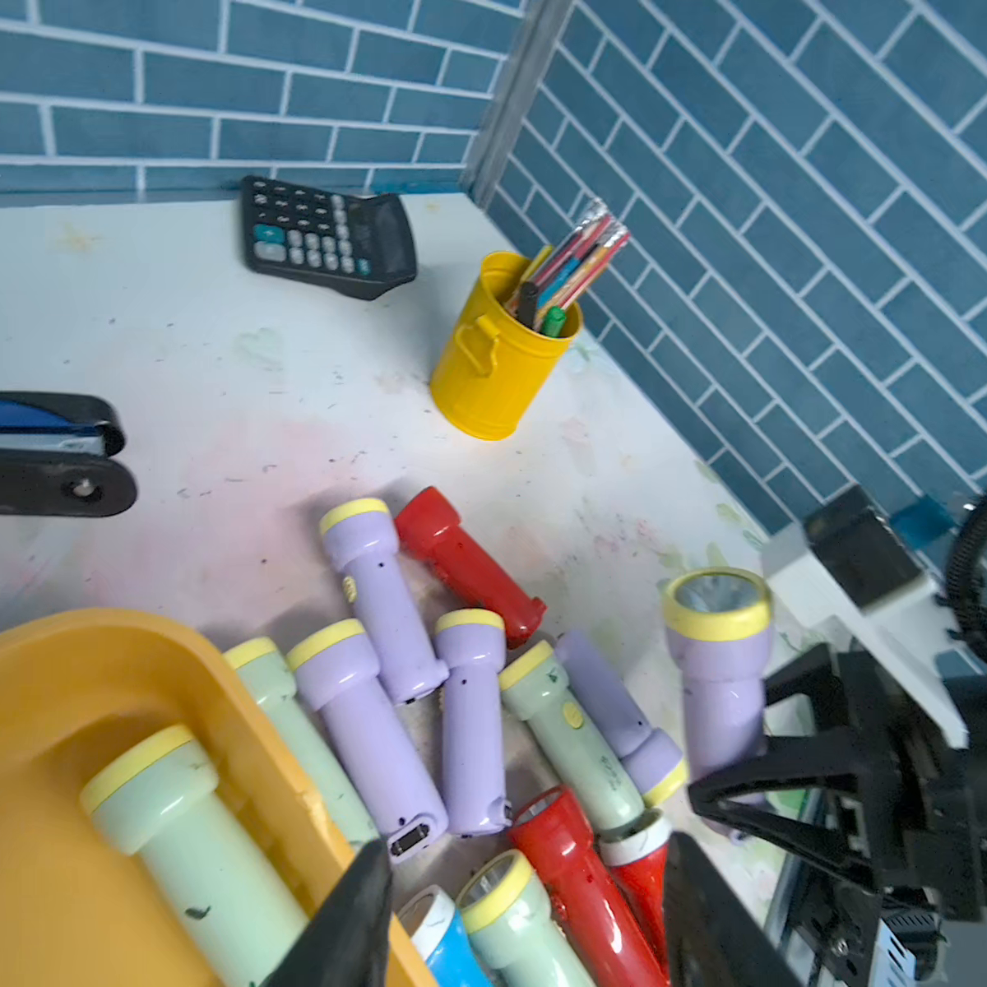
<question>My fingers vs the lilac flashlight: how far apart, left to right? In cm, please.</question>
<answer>8.7 right</answer>
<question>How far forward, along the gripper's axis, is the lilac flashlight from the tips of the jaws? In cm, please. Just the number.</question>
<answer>13.8</answer>
